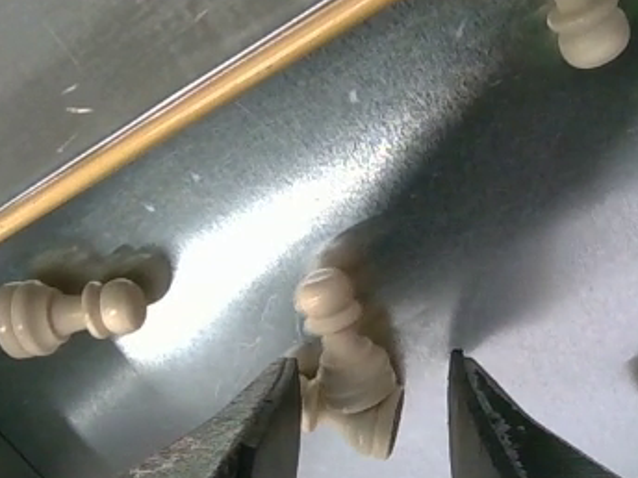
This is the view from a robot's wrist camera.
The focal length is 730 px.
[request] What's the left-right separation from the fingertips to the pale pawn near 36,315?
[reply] Best guess: 68 mm to the left.
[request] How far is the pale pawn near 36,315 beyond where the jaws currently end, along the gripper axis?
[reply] That'd be 6 mm.
